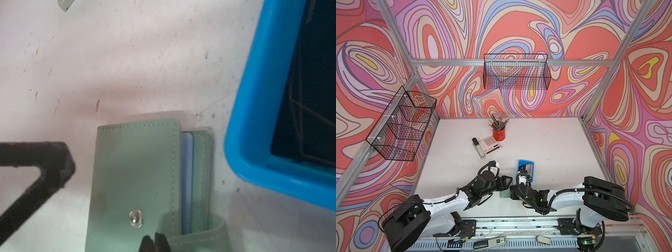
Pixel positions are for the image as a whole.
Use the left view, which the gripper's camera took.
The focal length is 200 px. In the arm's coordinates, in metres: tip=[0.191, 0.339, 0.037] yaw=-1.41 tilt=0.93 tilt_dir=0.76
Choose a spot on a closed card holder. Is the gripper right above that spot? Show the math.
Closed card holder: pixel (134, 169)
Going straight down, the gripper lands at: (176, 235)
Offset right in the picture ≈ -0.017 m
Offset up in the picture ≈ 0.035 m
Picture right, in the arm's axes = (cos(yaw), sin(yaw)) = (cos(-1.41), sin(-1.41)) = (0.160, -0.987)
Picture up, in the arm's axes = (-sin(yaw), cos(yaw)) = (0.987, 0.160)
Move = offset right × picture right + offset up × picture up = -0.017 × (0.160, -0.987) + 0.035 × (0.987, 0.160) = (0.032, 0.022) m
New position = tip + move = (0.191, 0.339) + (0.032, 0.022) = (0.223, 0.361) m
Length of the move = √(0.032² + 0.022²) = 0.039 m
Lined up (within 0.02 m)? 0.039 ≥ 0.02, so no
